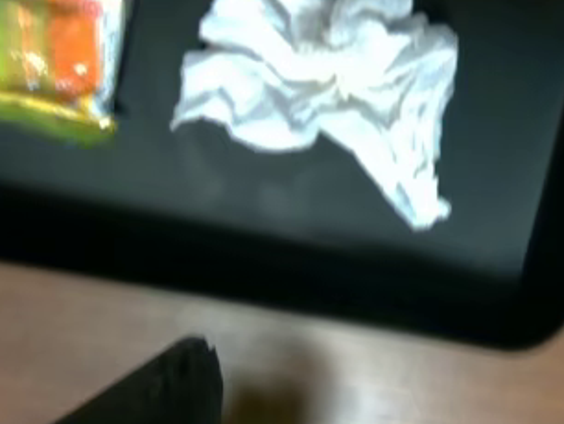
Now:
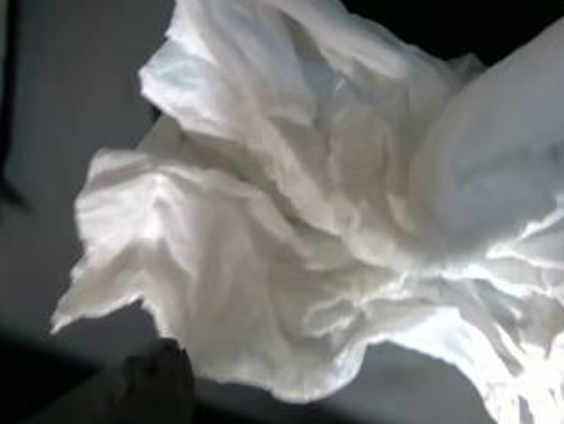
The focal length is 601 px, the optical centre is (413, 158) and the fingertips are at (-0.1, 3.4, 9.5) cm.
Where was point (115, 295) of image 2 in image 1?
[203, 104]
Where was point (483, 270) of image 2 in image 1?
[368, 93]
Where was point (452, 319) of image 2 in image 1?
[356, 116]
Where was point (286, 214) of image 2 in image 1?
[276, 75]
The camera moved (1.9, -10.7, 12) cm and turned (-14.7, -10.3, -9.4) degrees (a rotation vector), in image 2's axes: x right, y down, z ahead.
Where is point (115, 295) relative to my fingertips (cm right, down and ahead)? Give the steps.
Same point in image 1: (203, 104)
Lens distortion: small
With the camera's turn undone = (203, 104) rotated by (14.7, 10.3, 9.4) degrees = (333, -79)
Parallax in y = -79 - 295 = -374 px
Pixels from centre = -79 - 158 = -237 px
Depth = (focal length · move down - pixels from centre · move ahead) / parallax = (601 · (-10.7) - (-237) · 12) / (-374) = (-6430.7 - (-2844)) / (-374) = -3586.7 / (-374) = 9.6 cm
Right of the camera = (x - centre x) · depth / focal length = (115 - 413) · 9.6 / 601 = -4.8 cm
Down from the camera = (y - centre y) · depth / focal length = (295 - 158) · 9.6 / 601 = 2.2 cm
From the fingertips = (right, down, depth) - fingertips = (-4.8, 2.2, 9.6) - (-0.1, 3.4, 9.5) = (-4.7, -1.2, 0.1) cm
If I closed now, would that point be between the fingertips? maybe
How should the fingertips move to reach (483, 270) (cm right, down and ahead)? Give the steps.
Same point in image 1: (368, 93)
Lens distortion: small
With the camera's turn undone = (368, 93) rotated by (14.7, 10.3, 9.4) degrees = (502, -69)
Parallax in y = -69 - 270 = -339 px
Pixels from centre = -69 - 158 = -227 px
Depth = (focal length · move down - pixels from centre · move ahead) / parallax = (601 · (-10.7) - (-227) · 12) / (-339) = (-6430.7 - (-2724)) / (-339) = -3706.7 / (-339) = 10.9 cm
Right of the camera = (x - centre x) · depth / focal length = (483 - 413) · 10.9 / 601 = 1.3 cm
Down from the camera = (y - centre y) · depth / focal length = (270 - 158) · 10.9 / 601 = 2.0 cm
From the fingertips = (right, down, depth) - fingertips = (1.3, 2.0, 10.9) - (-0.1, 3.4, 9.5) = (1.4, -1.4, 1.4) cm
If I closed now, would that point be between the fingertips? no
